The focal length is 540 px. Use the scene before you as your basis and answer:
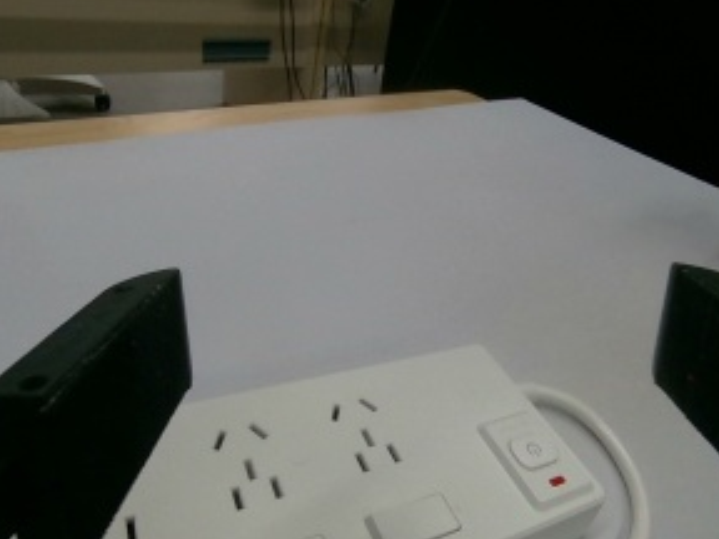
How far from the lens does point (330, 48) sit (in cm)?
174.7

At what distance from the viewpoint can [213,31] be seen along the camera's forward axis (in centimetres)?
151.2

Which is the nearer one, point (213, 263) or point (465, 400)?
point (465, 400)

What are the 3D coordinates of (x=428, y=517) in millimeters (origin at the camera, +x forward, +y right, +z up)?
(176, 22, -80)

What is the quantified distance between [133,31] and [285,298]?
1.387m

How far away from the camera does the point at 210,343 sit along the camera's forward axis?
263 millimetres

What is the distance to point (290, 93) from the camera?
177.4 centimetres

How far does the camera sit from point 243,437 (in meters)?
0.191

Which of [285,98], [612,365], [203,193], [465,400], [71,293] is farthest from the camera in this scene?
[285,98]

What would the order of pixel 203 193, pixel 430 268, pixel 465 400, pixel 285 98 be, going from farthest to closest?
pixel 285 98 > pixel 203 193 > pixel 430 268 > pixel 465 400

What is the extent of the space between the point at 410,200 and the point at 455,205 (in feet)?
0.121

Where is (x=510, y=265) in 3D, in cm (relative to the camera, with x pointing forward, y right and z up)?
(36.8, 10.3, 0.3)

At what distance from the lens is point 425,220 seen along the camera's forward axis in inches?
15.79

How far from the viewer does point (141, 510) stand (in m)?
0.164

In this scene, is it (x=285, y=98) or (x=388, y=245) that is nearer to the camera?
(x=388, y=245)

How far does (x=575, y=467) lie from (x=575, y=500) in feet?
0.042

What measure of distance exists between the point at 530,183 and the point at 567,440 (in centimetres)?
30.2

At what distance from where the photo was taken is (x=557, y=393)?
258 millimetres

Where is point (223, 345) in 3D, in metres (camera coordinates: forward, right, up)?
(0.262, -0.065, -0.037)

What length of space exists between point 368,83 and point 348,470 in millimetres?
1865

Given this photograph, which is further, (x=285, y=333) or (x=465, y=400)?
(x=285, y=333)

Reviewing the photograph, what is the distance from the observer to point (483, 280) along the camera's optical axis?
34.9 centimetres

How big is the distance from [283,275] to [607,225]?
288mm
